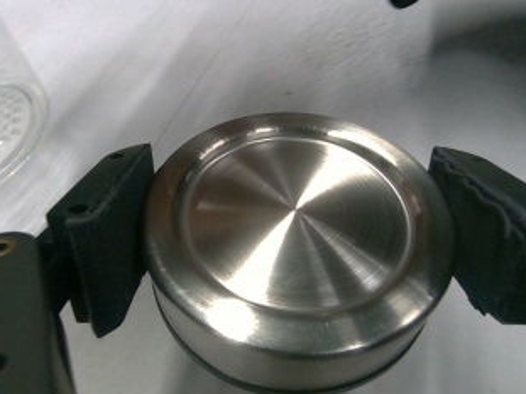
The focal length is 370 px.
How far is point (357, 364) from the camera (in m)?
0.07
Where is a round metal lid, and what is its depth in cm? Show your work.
Pixel: (298, 225)
Endpoints: (146, 235), (450, 235)
Span in the image = 450 − 146 = 304 px
Physical span ≈ 6.8 cm
Depth = focal length × physical span / span in the image = 370 × 6.8 / 304 = 8.3 cm
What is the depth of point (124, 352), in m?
0.12
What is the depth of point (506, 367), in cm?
12.1
